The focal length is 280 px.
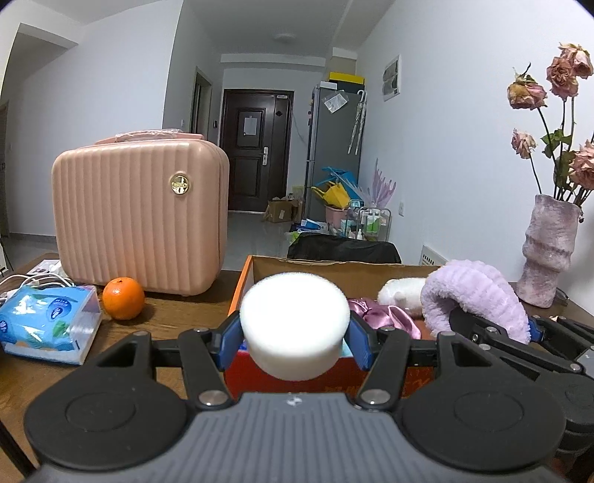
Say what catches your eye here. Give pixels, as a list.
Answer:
- orange cardboard box [241, 286]

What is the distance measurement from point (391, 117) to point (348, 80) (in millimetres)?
1126

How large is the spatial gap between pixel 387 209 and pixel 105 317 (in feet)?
6.159

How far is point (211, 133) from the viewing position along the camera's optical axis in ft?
12.513

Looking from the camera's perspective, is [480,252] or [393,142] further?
[393,142]

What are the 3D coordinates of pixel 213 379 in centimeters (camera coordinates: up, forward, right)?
(-3.6, 6.9, -2.3)

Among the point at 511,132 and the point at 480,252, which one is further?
the point at 480,252

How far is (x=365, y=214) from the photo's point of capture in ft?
6.235

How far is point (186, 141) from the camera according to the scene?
1.078 feet

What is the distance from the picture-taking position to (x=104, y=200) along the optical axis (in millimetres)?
331

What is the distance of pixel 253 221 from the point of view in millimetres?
4128

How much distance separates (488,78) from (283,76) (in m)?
3.935

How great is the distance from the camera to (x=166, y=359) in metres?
0.092

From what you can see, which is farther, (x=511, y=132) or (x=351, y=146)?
(x=351, y=146)

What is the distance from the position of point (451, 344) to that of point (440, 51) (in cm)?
169.8

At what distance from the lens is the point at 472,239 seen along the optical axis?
1008 mm

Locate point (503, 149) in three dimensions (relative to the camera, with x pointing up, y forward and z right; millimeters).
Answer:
(374, 778, 786)

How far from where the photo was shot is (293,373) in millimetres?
122
